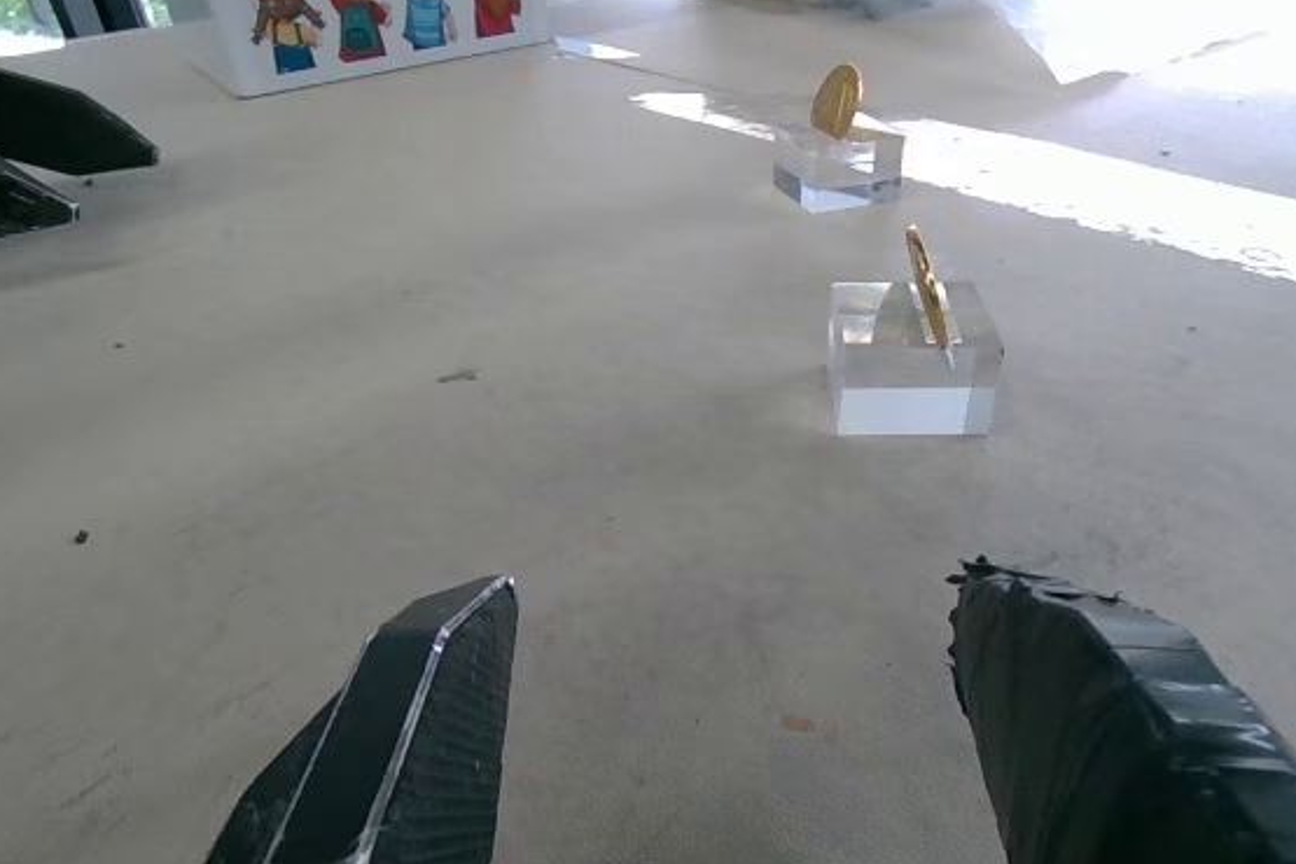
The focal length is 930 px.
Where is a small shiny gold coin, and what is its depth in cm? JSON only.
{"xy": [837, 101], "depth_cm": 26.6}
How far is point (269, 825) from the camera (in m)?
0.064
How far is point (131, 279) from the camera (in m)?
0.264
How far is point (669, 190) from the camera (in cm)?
29.2
